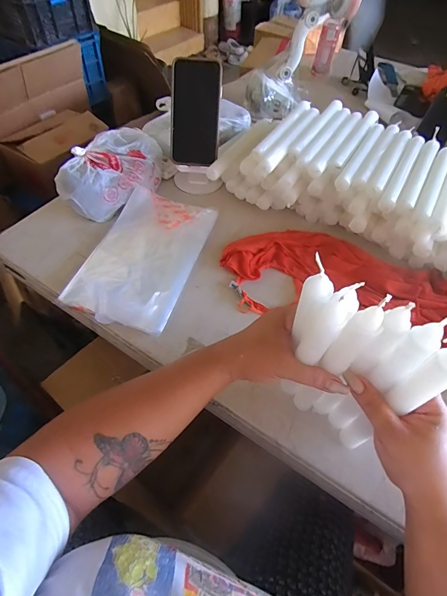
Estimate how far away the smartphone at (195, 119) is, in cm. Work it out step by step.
Edges: (197, 58), (195, 167)
Physical size across the line of sight ≈ 17.9 cm
Size in the image = sqrt((197 - 195)^2 + (167 - 58)^2) = 109 px
Focal length ≈ 330 px
Depth = focal length * physical size / size in the image = 330 * 17.9 / 109 = 54.2 cm
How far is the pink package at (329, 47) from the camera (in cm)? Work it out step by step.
Edges: (335, 20), (314, 74)
Physical size across the line of sight ≈ 16.1 cm
Size in the image = sqrt((335 - 314)^2 + (74 - 20)^2) = 58 px
Depth = focal length * physical size / size in the image = 330 * 16.1 / 58 = 91.6 cm
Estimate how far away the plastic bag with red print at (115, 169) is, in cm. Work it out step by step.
Edges: (64, 200), (156, 141)
Physical size across the line of sight ≈ 18.9 cm
Size in the image = sqrt((156 - 64)^2 + (200 - 141)^2) = 109 px
Depth = focal length * physical size / size in the image = 330 * 18.9 / 109 = 57.2 cm
